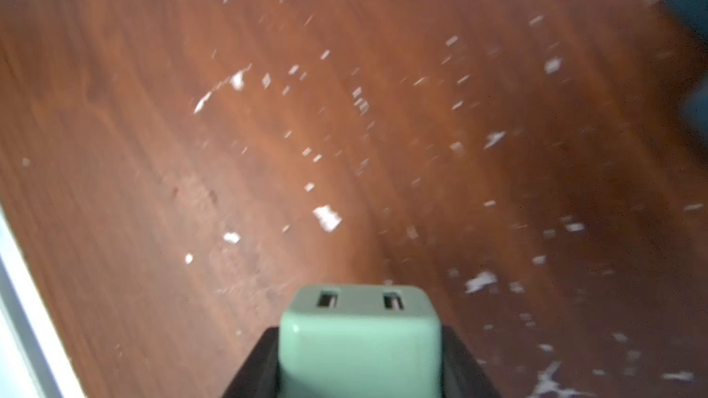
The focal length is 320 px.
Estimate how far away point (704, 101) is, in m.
0.137
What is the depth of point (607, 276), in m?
0.160
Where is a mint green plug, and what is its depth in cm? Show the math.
Pixel: (361, 335)
Opposite edges: (279, 366), (440, 366)
Size in the image = 440 - 279 = 161 px
True size ≈ 3.8 cm
Depth = focal length * true size / size in the image = 320 * 3.8 / 161 = 7.6 cm
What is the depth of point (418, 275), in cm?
15.9
